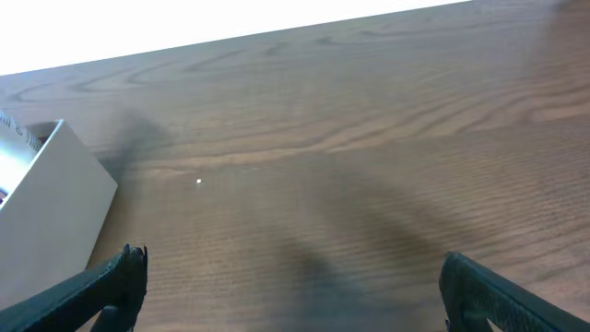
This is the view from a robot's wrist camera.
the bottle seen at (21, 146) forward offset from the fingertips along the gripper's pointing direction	14.1 centimeters
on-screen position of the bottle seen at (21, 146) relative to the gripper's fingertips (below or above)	above
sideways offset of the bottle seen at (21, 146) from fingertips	21.0 centimeters to the left
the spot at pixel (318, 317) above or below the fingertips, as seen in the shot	below
